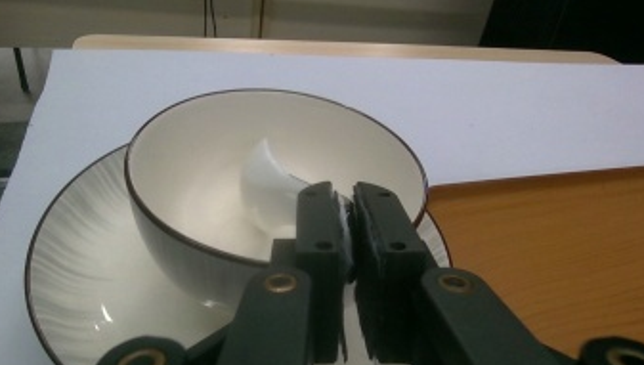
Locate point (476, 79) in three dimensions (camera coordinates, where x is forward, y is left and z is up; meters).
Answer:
(0.468, -0.171, 0.114)

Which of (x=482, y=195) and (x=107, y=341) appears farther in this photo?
(x=482, y=195)

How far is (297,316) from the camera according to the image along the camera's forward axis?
0.205 ft

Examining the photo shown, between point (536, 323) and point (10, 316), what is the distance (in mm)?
242

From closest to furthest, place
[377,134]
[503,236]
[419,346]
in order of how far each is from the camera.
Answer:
[419,346] < [377,134] < [503,236]

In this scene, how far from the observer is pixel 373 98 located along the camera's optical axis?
0.384m

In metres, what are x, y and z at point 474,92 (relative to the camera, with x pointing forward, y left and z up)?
(0.437, -0.158, 0.093)

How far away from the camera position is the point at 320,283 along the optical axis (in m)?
0.078

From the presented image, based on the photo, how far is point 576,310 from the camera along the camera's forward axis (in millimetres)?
219

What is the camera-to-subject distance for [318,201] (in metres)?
0.098

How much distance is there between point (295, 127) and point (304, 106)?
0.012 meters

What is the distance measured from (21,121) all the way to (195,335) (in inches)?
58.52

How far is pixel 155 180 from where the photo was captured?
16.7cm

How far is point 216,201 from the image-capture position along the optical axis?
7.87 inches

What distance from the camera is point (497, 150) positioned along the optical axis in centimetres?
34.9

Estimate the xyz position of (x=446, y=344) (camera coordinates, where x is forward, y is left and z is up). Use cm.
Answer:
(6.1, -1.8, -2.4)

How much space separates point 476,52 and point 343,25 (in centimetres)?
103.5

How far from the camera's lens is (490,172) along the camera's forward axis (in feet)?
1.044

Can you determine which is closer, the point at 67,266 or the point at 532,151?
the point at 67,266

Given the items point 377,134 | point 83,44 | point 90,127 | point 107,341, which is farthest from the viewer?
point 83,44

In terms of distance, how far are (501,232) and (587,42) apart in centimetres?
140.2

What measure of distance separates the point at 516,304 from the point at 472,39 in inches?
71.78
